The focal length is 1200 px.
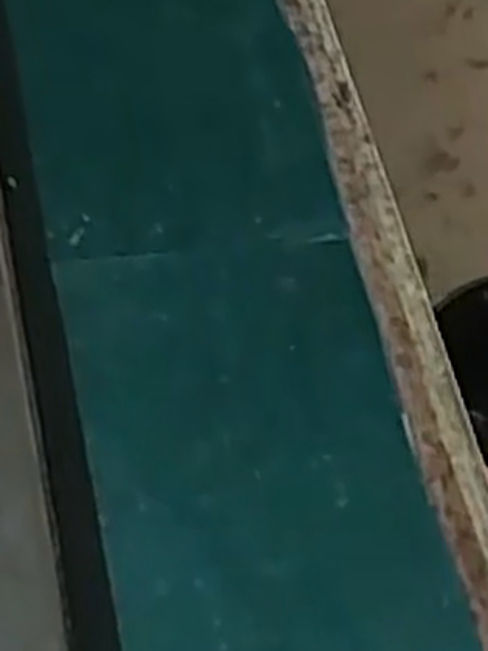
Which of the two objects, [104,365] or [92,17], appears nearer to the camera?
[104,365]

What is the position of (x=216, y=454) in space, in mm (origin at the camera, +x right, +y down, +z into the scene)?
(-5, 24, 224)

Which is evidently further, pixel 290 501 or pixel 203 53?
pixel 203 53

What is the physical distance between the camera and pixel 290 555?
215 millimetres

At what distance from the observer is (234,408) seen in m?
0.228

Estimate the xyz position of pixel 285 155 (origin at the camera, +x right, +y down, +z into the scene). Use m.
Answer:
(0.009, -0.036, 0.252)

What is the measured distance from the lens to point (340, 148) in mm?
276

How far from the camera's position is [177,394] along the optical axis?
0.230 m

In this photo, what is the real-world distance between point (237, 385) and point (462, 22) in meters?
1.138

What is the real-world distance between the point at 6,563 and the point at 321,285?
82mm

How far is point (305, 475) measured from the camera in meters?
0.221

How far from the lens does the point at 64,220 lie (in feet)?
0.806

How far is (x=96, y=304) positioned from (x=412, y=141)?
101.9 cm

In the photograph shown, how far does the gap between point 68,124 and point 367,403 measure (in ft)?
0.288

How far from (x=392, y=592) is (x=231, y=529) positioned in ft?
0.100

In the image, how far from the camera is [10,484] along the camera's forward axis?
0.674ft

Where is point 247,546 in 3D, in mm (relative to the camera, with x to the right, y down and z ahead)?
(1, 39, 215)

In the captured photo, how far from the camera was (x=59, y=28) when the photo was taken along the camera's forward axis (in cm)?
26.4

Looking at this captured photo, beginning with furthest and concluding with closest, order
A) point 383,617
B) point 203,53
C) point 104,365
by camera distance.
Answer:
1. point 203,53
2. point 104,365
3. point 383,617

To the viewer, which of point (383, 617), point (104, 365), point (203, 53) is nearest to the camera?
point (383, 617)

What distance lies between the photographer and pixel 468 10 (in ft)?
4.263

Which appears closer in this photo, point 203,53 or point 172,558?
point 172,558

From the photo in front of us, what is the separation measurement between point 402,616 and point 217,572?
3.3cm
